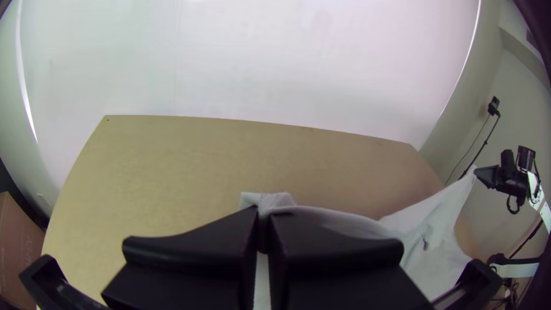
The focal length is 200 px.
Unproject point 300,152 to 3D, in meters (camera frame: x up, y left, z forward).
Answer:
(0.011, -0.092, 0.481)

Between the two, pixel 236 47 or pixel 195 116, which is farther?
pixel 195 116

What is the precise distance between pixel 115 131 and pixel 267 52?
41.6 cm

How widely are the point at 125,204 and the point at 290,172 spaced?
328mm

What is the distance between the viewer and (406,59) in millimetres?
506

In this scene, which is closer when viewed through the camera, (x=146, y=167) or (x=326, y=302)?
(x=326, y=302)

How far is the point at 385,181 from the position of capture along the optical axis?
19.11 inches

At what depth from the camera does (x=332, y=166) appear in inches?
18.56

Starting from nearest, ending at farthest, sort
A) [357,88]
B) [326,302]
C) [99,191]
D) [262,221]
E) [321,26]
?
[326,302]
[262,221]
[99,191]
[321,26]
[357,88]

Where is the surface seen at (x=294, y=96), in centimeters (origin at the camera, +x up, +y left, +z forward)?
(16.9, -8.8, 53.1)

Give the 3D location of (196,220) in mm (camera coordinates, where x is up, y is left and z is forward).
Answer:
(-98, 104, 287)

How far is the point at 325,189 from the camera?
1.331 feet

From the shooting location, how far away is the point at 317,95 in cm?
54.4

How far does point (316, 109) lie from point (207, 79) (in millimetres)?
329

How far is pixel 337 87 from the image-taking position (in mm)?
538

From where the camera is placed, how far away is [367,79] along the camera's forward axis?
1.765 ft

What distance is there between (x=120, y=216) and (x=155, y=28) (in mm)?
387

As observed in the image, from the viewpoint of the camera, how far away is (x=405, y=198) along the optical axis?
44.9 centimetres

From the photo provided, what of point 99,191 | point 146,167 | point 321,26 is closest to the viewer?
point 99,191

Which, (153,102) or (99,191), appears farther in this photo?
(153,102)

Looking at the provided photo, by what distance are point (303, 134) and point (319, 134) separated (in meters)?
0.061

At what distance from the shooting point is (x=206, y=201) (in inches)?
12.53

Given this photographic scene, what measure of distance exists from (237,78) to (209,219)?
1.107ft
